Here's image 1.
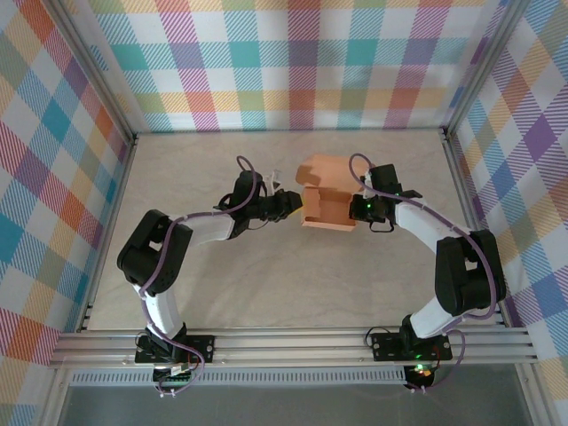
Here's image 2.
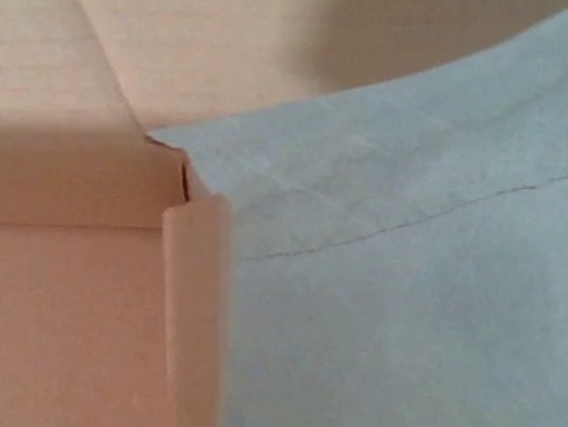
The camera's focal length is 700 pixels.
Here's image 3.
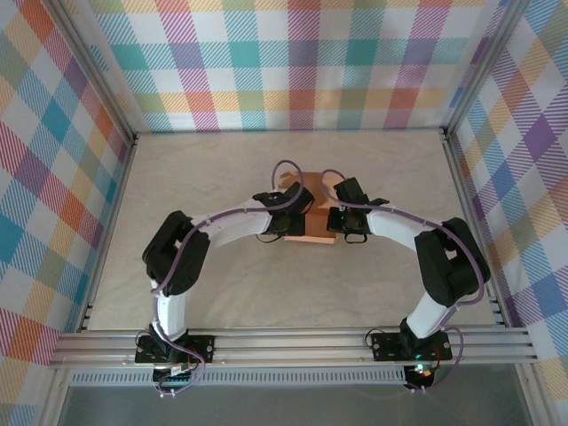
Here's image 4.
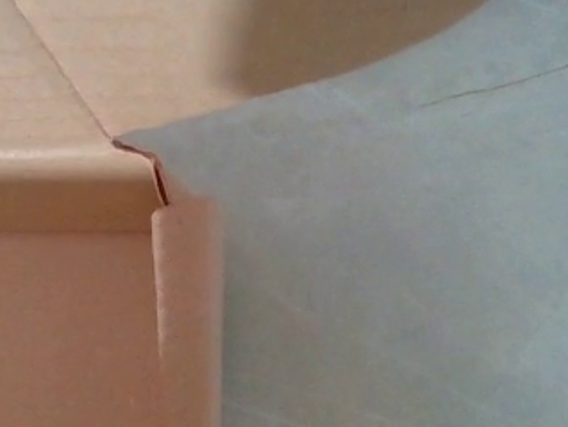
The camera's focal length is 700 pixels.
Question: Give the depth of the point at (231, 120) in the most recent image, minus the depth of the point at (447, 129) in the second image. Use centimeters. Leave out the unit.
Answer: -3

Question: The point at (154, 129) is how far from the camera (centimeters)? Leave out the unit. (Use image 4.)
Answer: 12

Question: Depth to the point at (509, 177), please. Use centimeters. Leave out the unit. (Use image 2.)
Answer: 15

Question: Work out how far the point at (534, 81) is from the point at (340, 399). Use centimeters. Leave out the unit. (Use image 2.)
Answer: 8

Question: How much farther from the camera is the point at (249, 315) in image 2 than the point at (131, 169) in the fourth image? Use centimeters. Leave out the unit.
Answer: 4

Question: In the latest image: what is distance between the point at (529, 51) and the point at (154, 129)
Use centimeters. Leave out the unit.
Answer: 6

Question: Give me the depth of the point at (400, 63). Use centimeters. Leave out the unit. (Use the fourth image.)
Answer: 12

